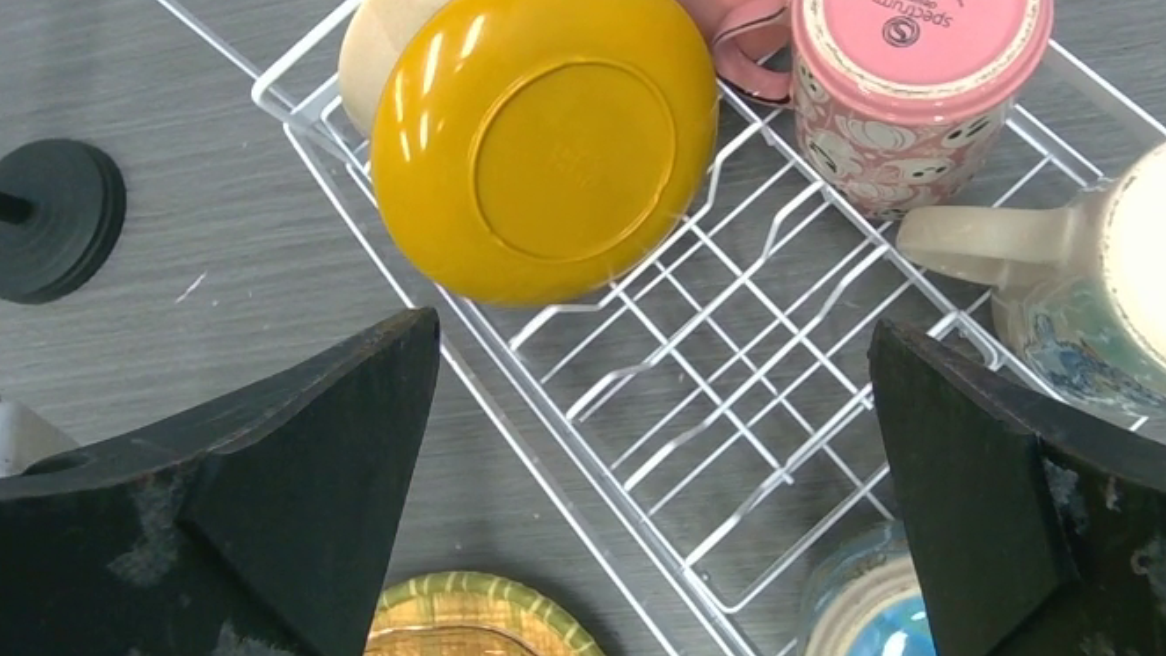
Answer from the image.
**Question:** Horizontal direction for moving the upright yellow plate located at <544, 131> to the blue-lined cup? (left/right)
a. left b. right
**Answer:** b

**Question:** To end up at the upright yellow plate located at <544, 131>, should the upturned pink patterned mug be nudged left or right?
a. right b. left
**Answer:** b

**Question:** Against the blue-lined cup, is the upright yellow plate located at <544, 131> down or up in the picture?
a. down b. up
**Answer:** b

**Question:** Is the upright yellow plate located at <544, 131> too big across to fit between gripper fingers set to 27 cm?
a. Yes b. No
**Answer:** b

**Question:** vertically in the picture, does the upturned pink patterned mug go down or up to reach the blue-lined cup?
a. up b. down
**Answer:** b

